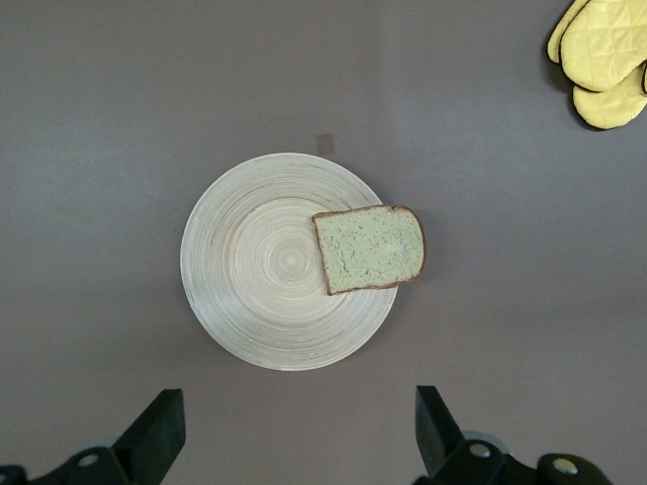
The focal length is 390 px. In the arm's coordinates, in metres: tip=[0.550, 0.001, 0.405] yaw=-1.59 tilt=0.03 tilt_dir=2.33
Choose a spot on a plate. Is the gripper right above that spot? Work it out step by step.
Plate: pixel (250, 260)
Where the gripper would land: (325, 261)
Gap right in the picture ≈ -0.110 m
Gap up in the picture ≈ 0.001 m
Picture right, in the arm's axes = (cos(yaw), sin(yaw)) = (cos(-1.59), sin(-1.59)) = (-0.019, -1.000)
Picture up, in the arm's axes = (-sin(yaw), cos(yaw)) = (1.000, -0.019)
Move = gap right · picture right + gap up · picture up = -0.110 · (-0.019, -1.000) + 0.001 · (1.000, -0.019) = (0.003, 0.110) m
Target = tip + move = (0.550, 0.001) + (0.003, 0.110) = (0.553, 0.111) m
Length of the move = √(0.003² + 0.110²) = 0.110 m
Lined up (within 0.02 m)? 0.110 ≥ 0.02, so no
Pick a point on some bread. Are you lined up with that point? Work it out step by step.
Bread: pixel (371, 247)
Where the gripper would land: (325, 261)
Gap right in the picture ≈ 0.062 m
Gap up in the picture ≈ 0.022 m
Picture right, in the arm's axes = (cos(yaw), sin(yaw)) = (cos(-1.59), sin(-1.59)) = (-0.019, -1.000)
Picture up, in the arm's axes = (-sin(yaw), cos(yaw)) = (1.000, -0.019)
Move = gap right · picture right + gap up · picture up = 0.062 · (-0.019, -1.000) + 0.022 · (1.000, -0.019) = (0.021, -0.062) m
Target = tip + move = (0.550, 0.001) + (0.021, -0.062) = (0.571, -0.061) m
Length of the move = √(0.021² + (-0.062)²) = 0.065 m
Lined up (within 0.02 m)? 0.065 ≥ 0.02, so no
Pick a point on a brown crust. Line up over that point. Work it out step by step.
Brown crust: pixel (394, 207)
Where the gripper would land: (325, 261)
Gap right in the picture ≈ 0.091 m
Gap up in the picture ≈ 0.074 m
Picture right, in the arm's axes = (cos(yaw), sin(yaw)) = (cos(-1.59), sin(-1.59)) = (-0.019, -1.000)
Picture up, in the arm's axes = (-sin(yaw), cos(yaw)) = (1.000, -0.019)
Move = gap right · picture right + gap up · picture up = 0.091 · (-0.019, -1.000) + 0.074 · (1.000, -0.019) = (0.072, -0.092) m
Target = tip + move = (0.550, 0.001) + (0.072, -0.092) = (0.622, -0.091) m
Length of the move = √(0.072² + (-0.092)²) = 0.117 m
Already lined up (within 0.02 m)? 0.117 ≥ 0.02, so no
